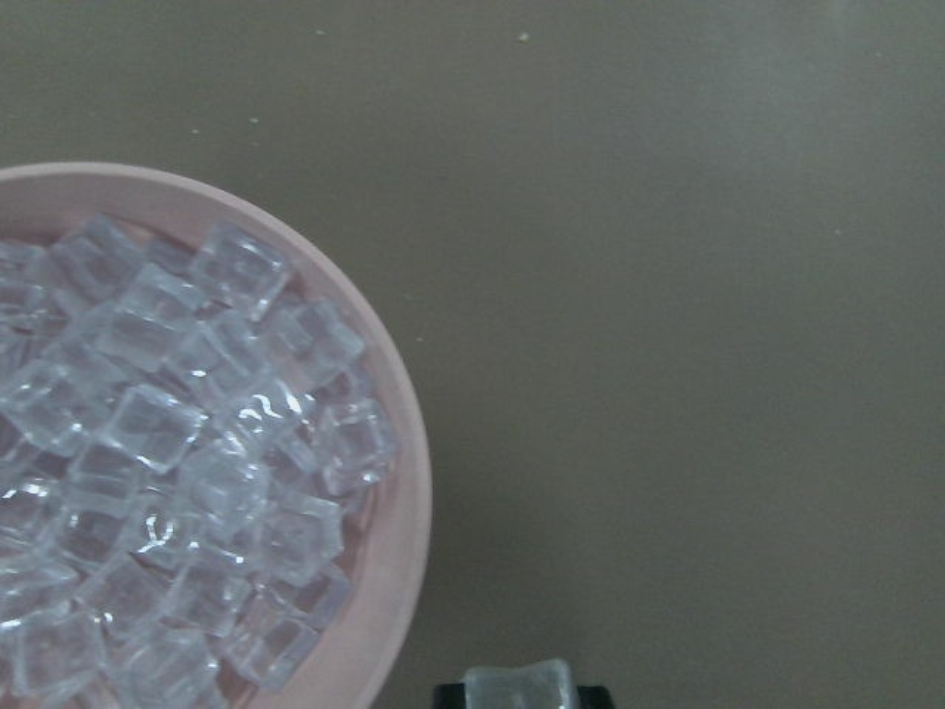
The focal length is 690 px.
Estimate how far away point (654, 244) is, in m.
0.317
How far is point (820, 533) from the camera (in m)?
0.314
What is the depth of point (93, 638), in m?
0.226
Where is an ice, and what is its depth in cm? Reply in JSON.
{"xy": [241, 272], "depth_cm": 21.7}
